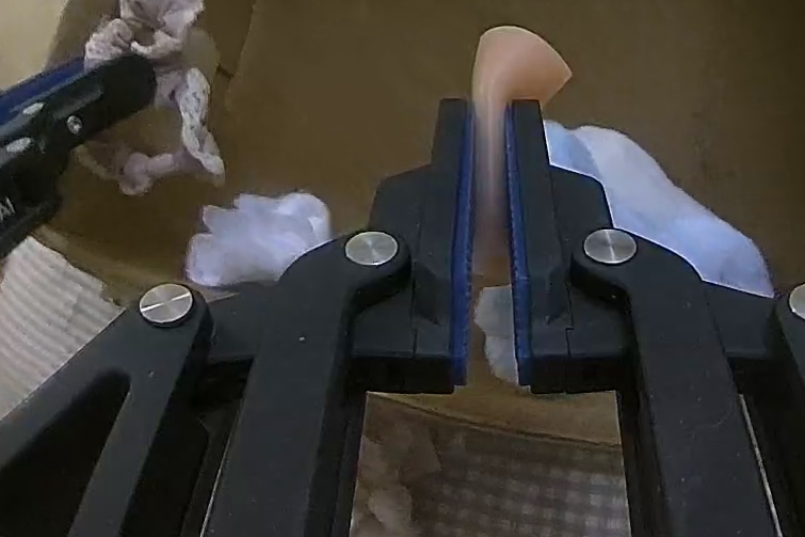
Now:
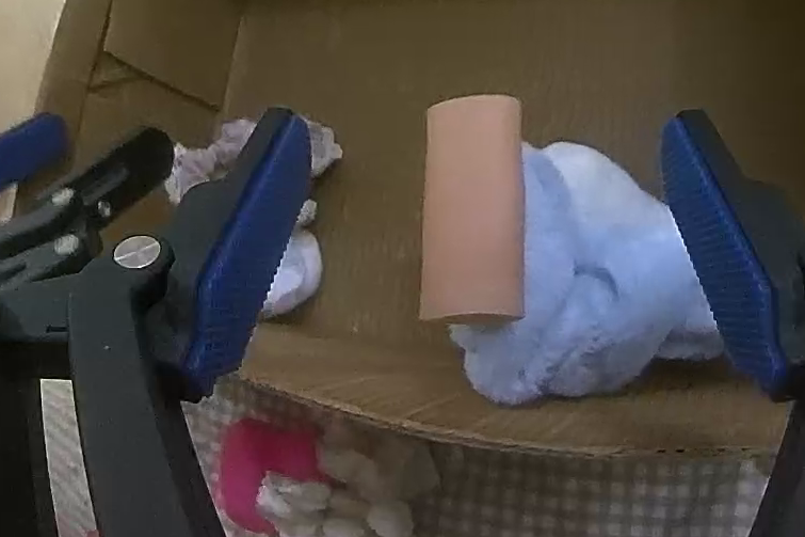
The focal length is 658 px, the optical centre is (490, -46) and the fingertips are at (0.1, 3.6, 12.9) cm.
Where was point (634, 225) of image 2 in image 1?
[660, 214]
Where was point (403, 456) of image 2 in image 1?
[406, 439]
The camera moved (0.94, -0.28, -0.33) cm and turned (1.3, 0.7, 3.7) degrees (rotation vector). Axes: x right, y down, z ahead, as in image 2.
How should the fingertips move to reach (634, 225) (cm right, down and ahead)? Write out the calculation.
Same point in image 1: (660, 214)
Lens distortion: too large to triangulate
Estimated depth ≈ 16.5 cm
Right of the camera ≈ 3.9 cm
Down from the camera ≈ 7.4 cm
From the fingertips = (right, down, depth) - fingertips = (3.9, 7.4, 16.5) - (0.1, 3.6, 12.9) = (3.8, 3.8, 3.6) cm
Between the fingers? no
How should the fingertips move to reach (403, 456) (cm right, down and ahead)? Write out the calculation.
Same point in image 1: (406, 439)
Lens distortion: too large to triangulate
Estimated depth ≈ 17.3 cm
Right of the camera ≈ -2.9 cm
Down from the camera ≈ 16.9 cm
From the fingertips = (right, down, depth) - fingertips = (-2.9, 16.9, 17.3) - (0.1, 3.6, 12.9) = (-3.0, 13.3, 4.4) cm
Between the fingers? no
